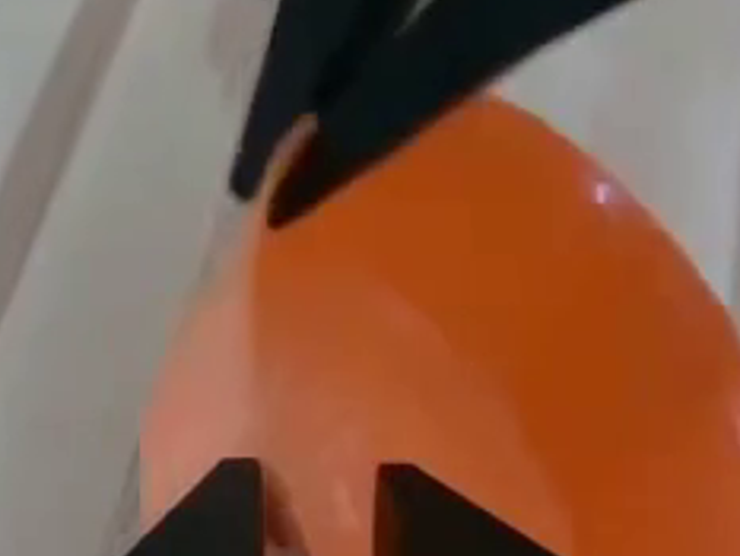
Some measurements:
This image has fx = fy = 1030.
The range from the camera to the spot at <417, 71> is 13.3 cm.
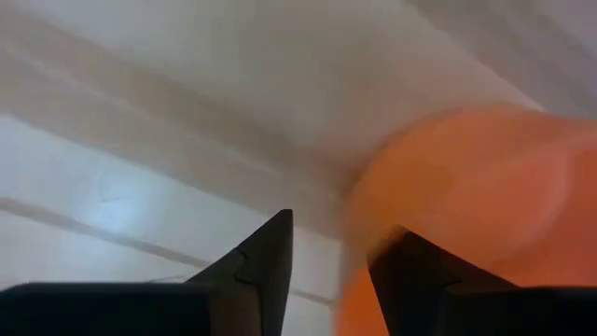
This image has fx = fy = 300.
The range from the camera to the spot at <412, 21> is 9.0 cm.
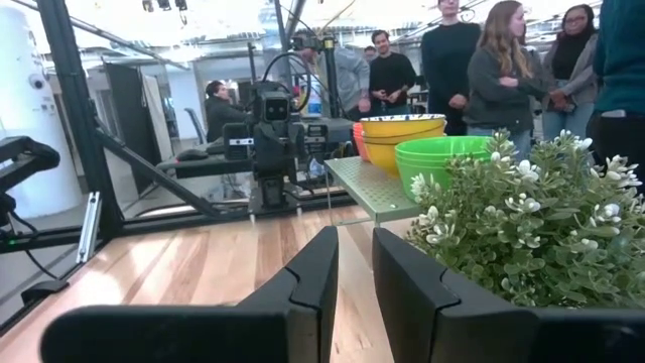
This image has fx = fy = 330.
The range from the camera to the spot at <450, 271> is 7.4 cm.
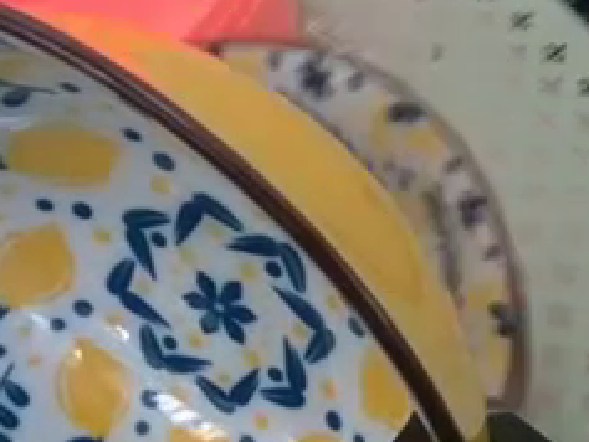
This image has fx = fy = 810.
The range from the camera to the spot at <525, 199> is 22.0 cm.
